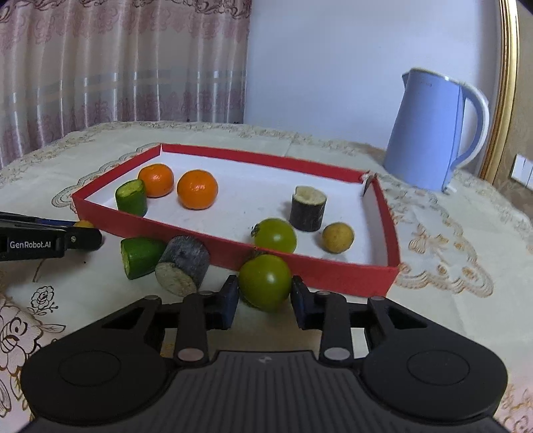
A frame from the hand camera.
Prompt: If the arm must grab whichever item is horizontally nearer the right edge of the image, which does it take, the small yellow fruit located at (337, 236) or the cucumber stub located at (130, 196)?
Options: the cucumber stub | the small yellow fruit
Response: the small yellow fruit

Prompt: If the camera were centred on the small yellow fruit located at (337, 236) and should pan to centre the blue kettle located at (422, 155), which pan direction would be an error, right or left?
Options: right | left
Response: left

Prompt: In a depth map where nearer surfaces are rendered brighter, which of the blue kettle located at (422, 155) or the small yellow fruit located at (337, 236) would appear brighter?
Options: the blue kettle | the small yellow fruit
Response: the small yellow fruit

Prompt: Placing a thin print of this photo face down on a lightbox and looking down through the paper, which side would the cucumber stub located at (130, 196) appear on: left or right?
Options: left | right
Response: right

Prompt: Does a tool sliding straight from the blue kettle located at (422, 155) to the green tomato located at (265, 278) move toward the image's right edge?
Options: yes | no
Response: no

